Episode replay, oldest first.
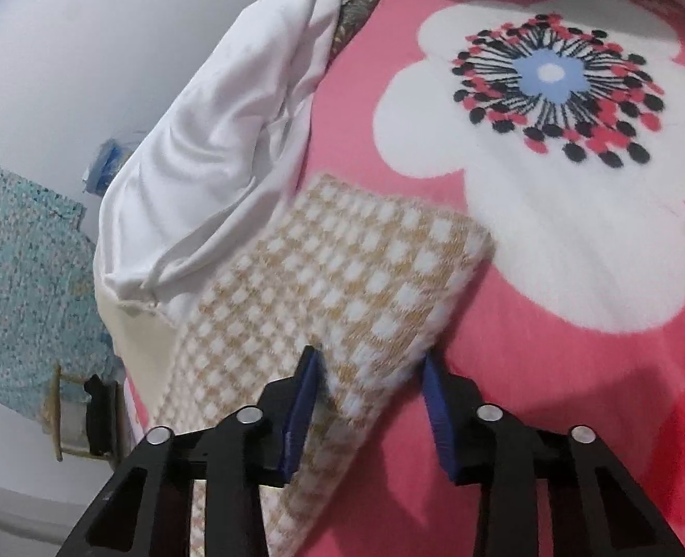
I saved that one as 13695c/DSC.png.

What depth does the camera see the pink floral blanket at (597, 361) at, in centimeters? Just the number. 7.0
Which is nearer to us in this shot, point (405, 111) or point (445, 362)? point (445, 362)
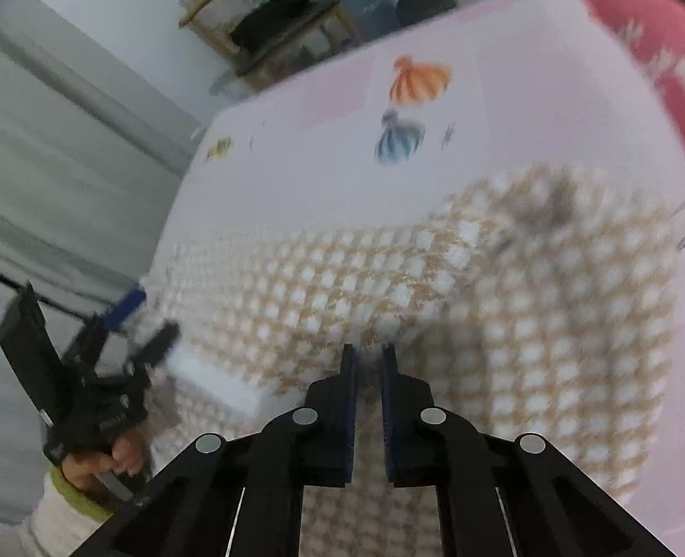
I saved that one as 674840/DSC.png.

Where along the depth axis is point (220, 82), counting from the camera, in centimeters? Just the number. 122.2
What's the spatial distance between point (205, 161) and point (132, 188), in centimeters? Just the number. 105.6
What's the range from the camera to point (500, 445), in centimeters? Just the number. 6.7
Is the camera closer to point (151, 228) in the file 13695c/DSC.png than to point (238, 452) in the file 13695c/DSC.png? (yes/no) No
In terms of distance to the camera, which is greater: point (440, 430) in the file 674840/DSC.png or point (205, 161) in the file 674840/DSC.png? point (205, 161) in the file 674840/DSC.png
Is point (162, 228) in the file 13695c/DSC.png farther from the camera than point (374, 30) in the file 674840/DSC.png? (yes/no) No
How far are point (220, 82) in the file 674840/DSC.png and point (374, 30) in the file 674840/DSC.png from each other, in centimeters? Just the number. 74.5
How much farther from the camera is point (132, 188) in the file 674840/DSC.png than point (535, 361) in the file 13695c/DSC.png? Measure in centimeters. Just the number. 101.7
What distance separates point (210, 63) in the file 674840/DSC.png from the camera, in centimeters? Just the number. 117.0
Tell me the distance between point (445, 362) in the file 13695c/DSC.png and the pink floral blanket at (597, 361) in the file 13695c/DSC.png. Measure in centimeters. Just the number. 5.3
